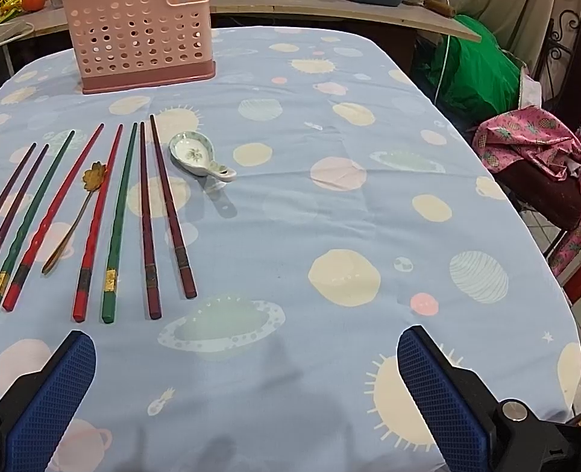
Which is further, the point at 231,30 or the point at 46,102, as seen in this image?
the point at 231,30

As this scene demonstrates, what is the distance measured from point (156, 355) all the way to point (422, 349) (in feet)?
0.506

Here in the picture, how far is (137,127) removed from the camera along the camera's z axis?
1.176 feet

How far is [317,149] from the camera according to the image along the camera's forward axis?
33.9 cm

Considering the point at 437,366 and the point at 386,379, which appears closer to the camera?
the point at 437,366

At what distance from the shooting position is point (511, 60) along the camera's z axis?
3.296ft

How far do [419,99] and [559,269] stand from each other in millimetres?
861

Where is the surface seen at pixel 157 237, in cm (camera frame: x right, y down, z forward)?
(-9.6, 0.1, 25.8)

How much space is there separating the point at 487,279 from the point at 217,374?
0.199m

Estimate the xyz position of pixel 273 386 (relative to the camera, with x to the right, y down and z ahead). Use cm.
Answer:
(-0.8, 8.1, 19.1)

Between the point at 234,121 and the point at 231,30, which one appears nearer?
the point at 234,121

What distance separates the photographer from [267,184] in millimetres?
303

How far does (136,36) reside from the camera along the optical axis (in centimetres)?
37.9

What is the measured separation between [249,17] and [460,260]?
652 millimetres

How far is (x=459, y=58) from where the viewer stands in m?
0.849

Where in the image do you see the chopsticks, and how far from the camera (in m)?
[120,212], 0.268 m

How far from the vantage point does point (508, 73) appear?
89.5 cm

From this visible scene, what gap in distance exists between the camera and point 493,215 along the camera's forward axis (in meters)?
0.298
